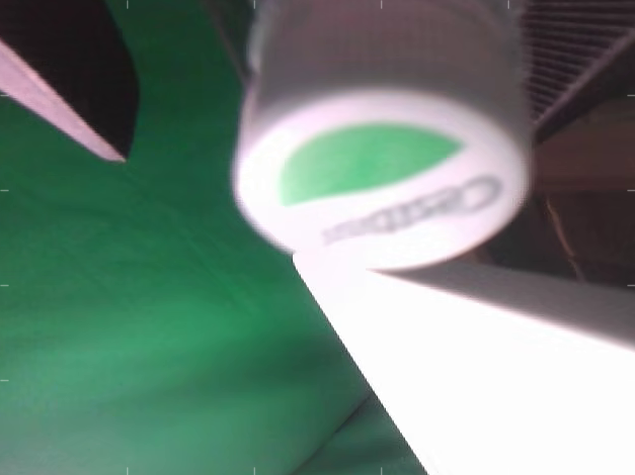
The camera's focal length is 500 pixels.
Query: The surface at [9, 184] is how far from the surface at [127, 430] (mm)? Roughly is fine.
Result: Best guess: 228 mm.
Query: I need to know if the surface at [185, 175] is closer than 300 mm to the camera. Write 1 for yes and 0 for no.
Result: 0
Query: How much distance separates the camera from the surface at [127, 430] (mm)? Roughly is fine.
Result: 430 mm from the camera.
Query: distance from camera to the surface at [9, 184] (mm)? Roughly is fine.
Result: I'd say 411 mm.
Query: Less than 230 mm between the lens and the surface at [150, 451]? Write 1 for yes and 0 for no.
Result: 0
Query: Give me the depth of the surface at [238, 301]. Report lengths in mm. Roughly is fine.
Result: I'd say 460 mm.
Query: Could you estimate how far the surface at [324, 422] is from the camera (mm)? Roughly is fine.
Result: It's about 467 mm away.
